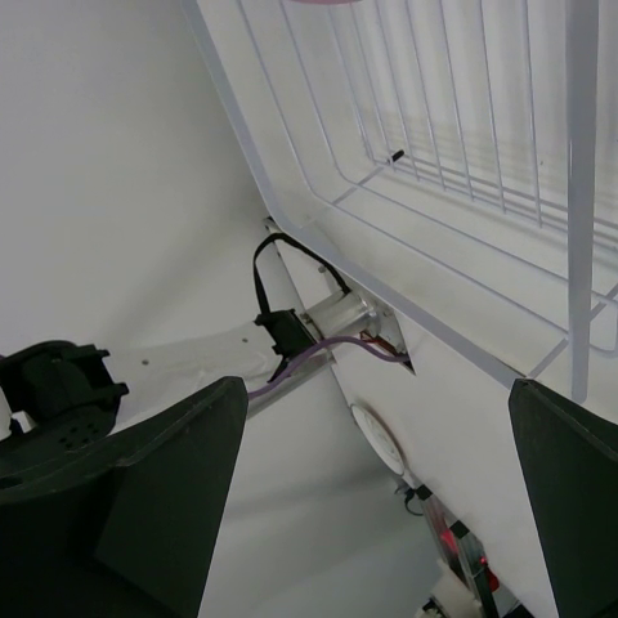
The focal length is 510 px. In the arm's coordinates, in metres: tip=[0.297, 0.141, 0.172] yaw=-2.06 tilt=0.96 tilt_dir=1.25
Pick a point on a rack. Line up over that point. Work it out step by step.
Rack: pixel (446, 90)
Where the gripper would land: (575, 254)
Gap right in the picture ~ -0.178 m
Gap up in the picture ~ -0.066 m (measured in the arm's xy plane; from this camera angle, the point appears above the landing spot)
Picture right, in the arm's axes = (cos(yaw), sin(yaw)) = (cos(-2.06), sin(-2.06)) = (-0.470, -0.883)
Picture up, in the arm's axes = (-sin(yaw), cos(yaw)) = (0.883, -0.470)
Move = gap right * picture right + gap up * picture up = -0.178 * (-0.470, -0.883) + (-0.066) * (0.883, -0.470) = (0.025, 0.188) m
New position = tip + move = (0.297, 0.141) + (0.025, 0.188) = (0.322, 0.329) m
Distance to move = sqrt(0.025**2 + 0.188**2) = 0.190 m
Lined up already (within 0.02 m)? 0.190 >= 0.02, so no
